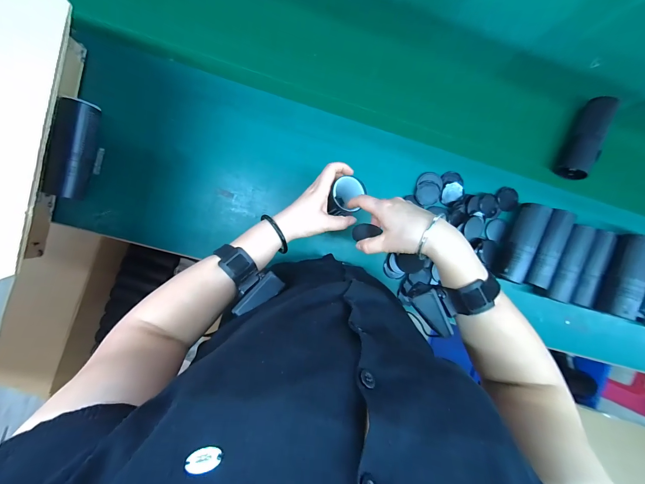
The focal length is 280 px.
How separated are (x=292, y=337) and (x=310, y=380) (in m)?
0.031

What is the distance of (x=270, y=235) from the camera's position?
36.8cm

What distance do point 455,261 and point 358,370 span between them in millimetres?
189

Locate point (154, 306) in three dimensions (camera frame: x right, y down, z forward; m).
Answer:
(-0.184, 0.070, 0.301)

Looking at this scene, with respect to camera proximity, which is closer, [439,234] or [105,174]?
[439,234]

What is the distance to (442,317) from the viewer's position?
331mm

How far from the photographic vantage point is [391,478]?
0.151 m

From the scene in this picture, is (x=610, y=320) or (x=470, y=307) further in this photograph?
(x=610, y=320)

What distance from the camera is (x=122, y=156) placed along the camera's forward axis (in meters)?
0.519

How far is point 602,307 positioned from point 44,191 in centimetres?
108.3

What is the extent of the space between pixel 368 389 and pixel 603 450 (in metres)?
1.532

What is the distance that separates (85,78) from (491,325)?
762 mm

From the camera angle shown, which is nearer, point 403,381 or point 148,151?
point 403,381

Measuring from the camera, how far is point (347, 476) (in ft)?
0.485

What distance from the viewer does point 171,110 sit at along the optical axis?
524 millimetres

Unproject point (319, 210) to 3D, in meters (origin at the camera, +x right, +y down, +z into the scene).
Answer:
(-0.004, -0.044, 0.385)

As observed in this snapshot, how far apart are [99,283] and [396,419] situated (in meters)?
1.049

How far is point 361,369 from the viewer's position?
0.619ft

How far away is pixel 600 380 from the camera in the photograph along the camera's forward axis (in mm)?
1093

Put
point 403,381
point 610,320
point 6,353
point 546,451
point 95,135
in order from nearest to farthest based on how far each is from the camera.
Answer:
point 403,381 < point 546,451 < point 95,135 < point 610,320 < point 6,353

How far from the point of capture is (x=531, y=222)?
0.562 metres

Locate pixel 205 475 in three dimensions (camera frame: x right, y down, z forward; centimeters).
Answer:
(-5.6, 11.2, 13.3)

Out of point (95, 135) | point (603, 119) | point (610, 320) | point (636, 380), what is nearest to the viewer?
point (95, 135)
